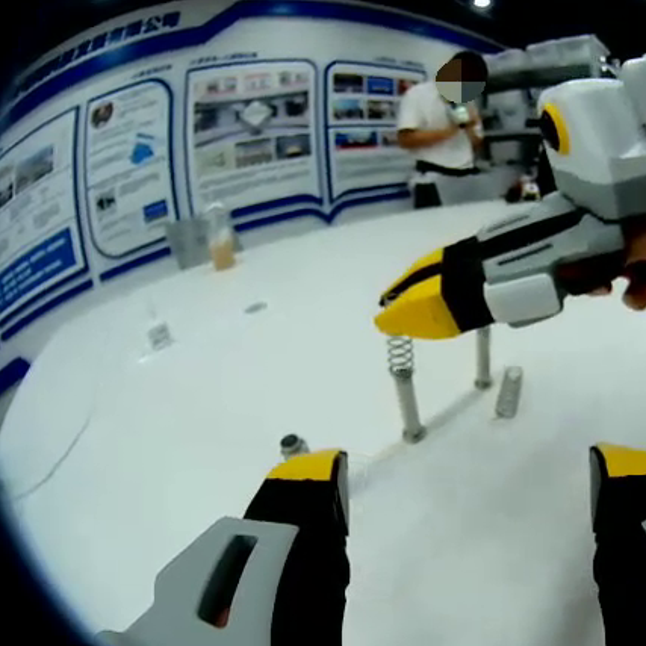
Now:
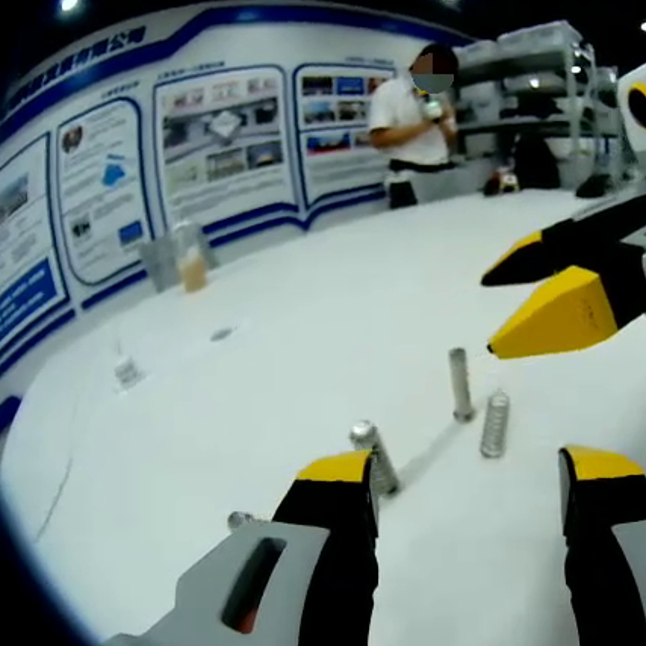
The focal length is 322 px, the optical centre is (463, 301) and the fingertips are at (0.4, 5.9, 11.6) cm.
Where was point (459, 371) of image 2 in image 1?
[482, 344]
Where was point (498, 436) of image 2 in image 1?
[511, 403]
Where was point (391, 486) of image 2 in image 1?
[417, 431]
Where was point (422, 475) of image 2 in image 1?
[443, 431]
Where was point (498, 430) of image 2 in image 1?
[512, 398]
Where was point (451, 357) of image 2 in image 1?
[478, 332]
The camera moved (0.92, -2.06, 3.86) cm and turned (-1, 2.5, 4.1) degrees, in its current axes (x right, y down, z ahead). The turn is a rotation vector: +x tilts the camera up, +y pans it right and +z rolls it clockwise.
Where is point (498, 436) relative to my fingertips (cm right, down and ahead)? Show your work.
In image 1: (511, 403)
Lens distortion: too large to triangulate
Depth ≈ 19.9 cm
Right of the camera ≈ 2.3 cm
Down from the camera ≈ 9.0 cm
Offset = (right, down, depth) - fingertips = (2.3, 9.0, 19.9) - (0.4, 5.9, 11.6) = (1.9, 3.1, 8.3) cm
Between the fingers? no
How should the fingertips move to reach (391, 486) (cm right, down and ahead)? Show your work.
In image 1: (417, 431)
Lens distortion: too large to triangulate
Depth ≈ 16.7 cm
Right of the camera ≈ -4.4 cm
Down from the camera ≈ 11.2 cm
Offset = (right, down, depth) - fingertips = (-4.4, 11.2, 16.7) - (0.4, 5.9, 11.6) = (-4.8, 5.3, 5.1) cm
Between the fingers? no
